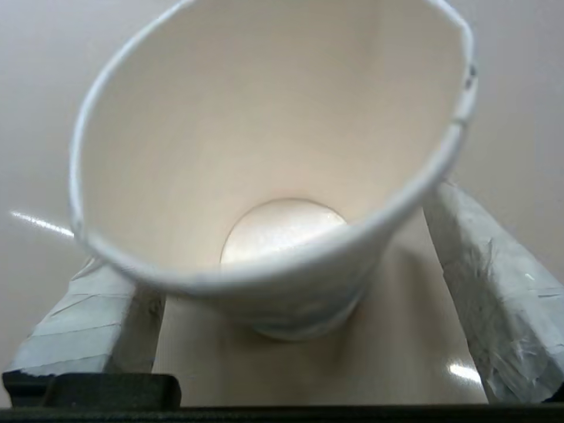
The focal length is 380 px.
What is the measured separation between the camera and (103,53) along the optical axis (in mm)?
212

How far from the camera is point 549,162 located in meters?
0.169

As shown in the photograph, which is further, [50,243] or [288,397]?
[50,243]

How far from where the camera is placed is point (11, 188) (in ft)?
0.553

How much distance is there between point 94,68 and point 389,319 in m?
0.196

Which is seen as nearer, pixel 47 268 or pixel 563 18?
pixel 47 268

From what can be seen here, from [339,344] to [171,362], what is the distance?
0.058 metres

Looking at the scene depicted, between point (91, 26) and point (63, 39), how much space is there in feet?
0.060

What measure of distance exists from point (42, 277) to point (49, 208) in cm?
3.2

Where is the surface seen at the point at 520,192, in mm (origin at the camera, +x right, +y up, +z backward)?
(100, 8, -162)

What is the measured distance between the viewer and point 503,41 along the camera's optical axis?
20.9 cm

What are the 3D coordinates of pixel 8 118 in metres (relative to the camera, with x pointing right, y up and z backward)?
(-0.139, 0.047, -0.190)

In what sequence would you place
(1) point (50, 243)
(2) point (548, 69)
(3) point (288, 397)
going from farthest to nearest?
(2) point (548, 69), (1) point (50, 243), (3) point (288, 397)

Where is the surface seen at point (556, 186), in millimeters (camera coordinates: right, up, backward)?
(116, 11, -163)

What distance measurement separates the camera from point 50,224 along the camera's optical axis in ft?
0.521

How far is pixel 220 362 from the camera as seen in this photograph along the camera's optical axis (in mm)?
130

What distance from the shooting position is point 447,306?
0.138 metres

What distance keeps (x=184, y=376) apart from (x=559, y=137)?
189mm

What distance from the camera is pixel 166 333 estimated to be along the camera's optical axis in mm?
135

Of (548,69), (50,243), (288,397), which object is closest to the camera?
(288,397)

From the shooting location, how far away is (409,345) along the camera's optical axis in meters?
0.132

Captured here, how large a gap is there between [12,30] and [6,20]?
1.2 centimetres

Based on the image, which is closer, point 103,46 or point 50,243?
point 50,243
